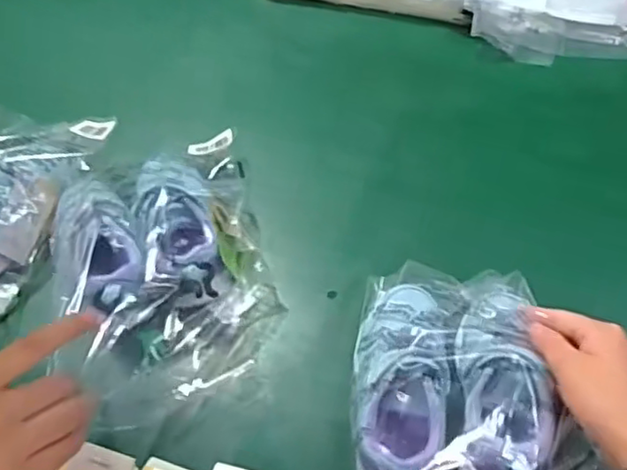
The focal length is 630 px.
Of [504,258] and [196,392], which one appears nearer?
[196,392]

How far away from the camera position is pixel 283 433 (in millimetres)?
525

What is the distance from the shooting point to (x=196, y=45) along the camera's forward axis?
856mm

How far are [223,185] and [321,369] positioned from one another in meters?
0.21

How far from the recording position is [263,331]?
580 mm

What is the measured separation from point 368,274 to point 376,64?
1.061ft

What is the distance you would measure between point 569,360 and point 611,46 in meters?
0.49

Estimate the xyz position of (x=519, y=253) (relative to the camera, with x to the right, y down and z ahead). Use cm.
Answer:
(21.2, 2.1, 64.3)

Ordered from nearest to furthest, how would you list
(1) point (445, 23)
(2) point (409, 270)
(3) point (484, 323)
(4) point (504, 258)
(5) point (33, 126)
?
(3) point (484, 323) → (2) point (409, 270) → (4) point (504, 258) → (5) point (33, 126) → (1) point (445, 23)

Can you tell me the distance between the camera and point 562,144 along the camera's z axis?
28.90 inches

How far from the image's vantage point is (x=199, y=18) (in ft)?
2.90

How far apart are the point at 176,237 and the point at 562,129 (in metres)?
0.47

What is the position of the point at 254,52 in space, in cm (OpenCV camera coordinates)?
(-7.7, -23.9, 83.9)

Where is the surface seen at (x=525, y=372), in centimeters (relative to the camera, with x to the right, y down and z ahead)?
(15.6, 10.2, 45.7)

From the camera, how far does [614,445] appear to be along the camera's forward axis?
40.4 cm

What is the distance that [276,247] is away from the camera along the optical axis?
0.63m

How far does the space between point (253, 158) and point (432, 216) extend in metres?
0.21

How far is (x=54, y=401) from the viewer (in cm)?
39.9

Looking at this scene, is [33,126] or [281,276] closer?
[281,276]

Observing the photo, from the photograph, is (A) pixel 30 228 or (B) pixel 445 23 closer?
(A) pixel 30 228

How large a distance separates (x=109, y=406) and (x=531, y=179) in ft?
1.65

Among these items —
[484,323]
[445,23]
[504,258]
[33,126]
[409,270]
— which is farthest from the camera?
[445,23]

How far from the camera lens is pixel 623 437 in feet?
1.32
